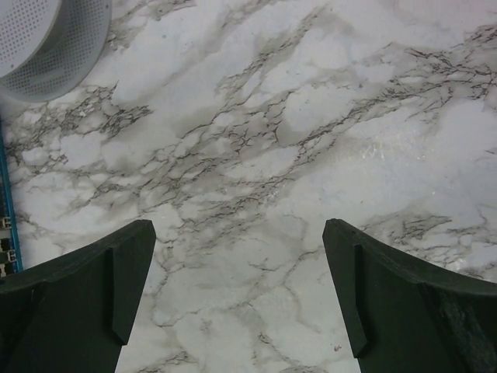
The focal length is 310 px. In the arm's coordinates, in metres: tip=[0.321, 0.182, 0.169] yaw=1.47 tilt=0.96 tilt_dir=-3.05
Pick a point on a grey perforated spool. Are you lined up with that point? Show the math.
Grey perforated spool: pixel (70, 50)
Spot straight below the gripper: (286, 217)
Gap right in the image ≈ -0.252 m
Gap up in the image ≈ 0.197 m
Image right, in the arm's axes = (cos(yaw), sin(yaw)) = (cos(1.47), sin(1.47)) = (0.101, 0.995)
Image up, in the arm's axes = (-sin(yaw), cos(yaw)) = (-0.995, 0.101)
Move = gap right × image right + gap up × image up = -0.252 × (0.101, 0.995) + 0.197 × (-0.995, 0.101) = (-0.221, -0.231) m
Goal = tip + move = (0.321, 0.182) + (-0.221, -0.231) = (0.100, -0.049) m
Distance to move = √((-0.221)² + (-0.231)²) = 0.320 m
Lined up (within 0.02 m)? 0.320 ≥ 0.02, so no
